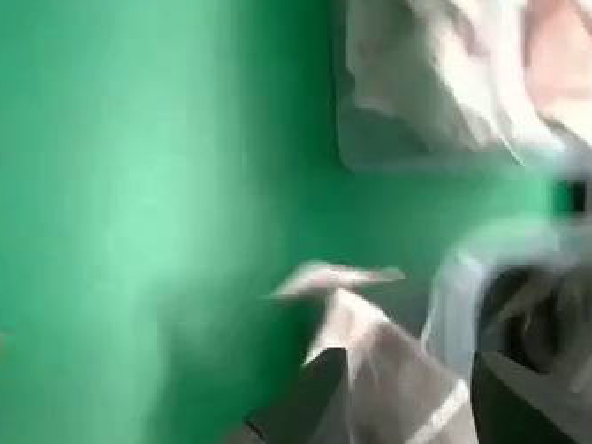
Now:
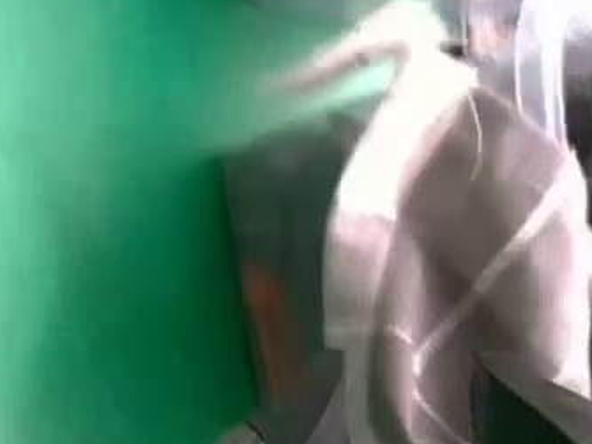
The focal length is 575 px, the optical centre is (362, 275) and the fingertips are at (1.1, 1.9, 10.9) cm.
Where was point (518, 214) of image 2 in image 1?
[413, 425]
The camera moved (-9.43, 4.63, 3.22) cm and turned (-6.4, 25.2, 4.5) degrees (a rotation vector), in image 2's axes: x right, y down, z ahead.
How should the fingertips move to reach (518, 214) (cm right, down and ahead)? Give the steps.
In image 1: (413, 425)
Lens distortion: small
Without the rotation = (413, 425) rotated by (6.4, -25.2, -4.5) degrees = (163, 369)
Disparity in x = 163 − 518 = -355 px
Pixels from centre = 163 − 362 = -199 px
Depth = (focal length × move right − pixels from centre × move ahead) ÷ disparity = (575 × (-9.43) − (-199) × 3.22) ÷ (-355) = (-5422.25 − (-640.78)) ÷ (-355) = -4781.47 ÷ (-355) = 13.5 cm
Right of the camera = (x − centre x) × depth ÷ focal length = (518 − 362) × 13.5 ÷ 575 = 3.7 cm
Down from the camera = (y − centre y) × depth ÷ focal length = (214 − 275) × 13.5 ÷ 575 = -1.4 cm
Offset = (right, down, depth) − fingertips = (3.7, -1.4, 13.5) − (1.1, 1.9, 10.9) = (2.6, -3.3, 2.6) cm
Between the fingers? no
